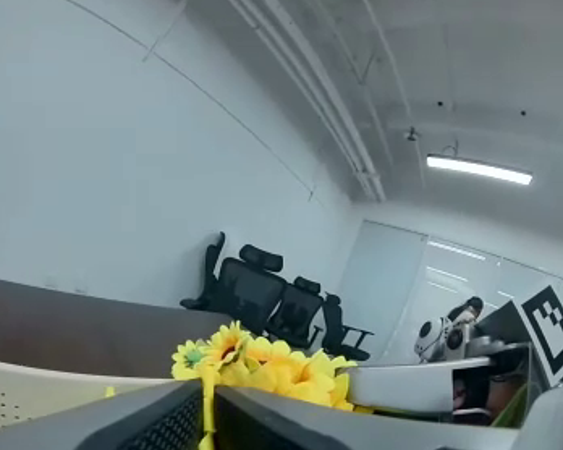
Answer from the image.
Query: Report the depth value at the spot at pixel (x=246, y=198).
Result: The spot at pixel (x=246, y=198) lies at roughly 234.1 centimeters from the camera.
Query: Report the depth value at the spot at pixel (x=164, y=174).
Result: The spot at pixel (x=164, y=174) lies at roughly 164.0 centimeters from the camera.
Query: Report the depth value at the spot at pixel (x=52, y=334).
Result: The spot at pixel (x=52, y=334) lies at roughly 27.6 centimeters from the camera.
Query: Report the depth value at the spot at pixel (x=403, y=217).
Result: The spot at pixel (x=403, y=217) lies at roughly 380.4 centimeters from the camera.
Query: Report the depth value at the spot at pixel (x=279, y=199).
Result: The spot at pixel (x=279, y=199) lies at roughly 273.3 centimeters from the camera.
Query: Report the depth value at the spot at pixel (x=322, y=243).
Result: The spot at pixel (x=322, y=243) lies at roughly 368.2 centimeters from the camera.
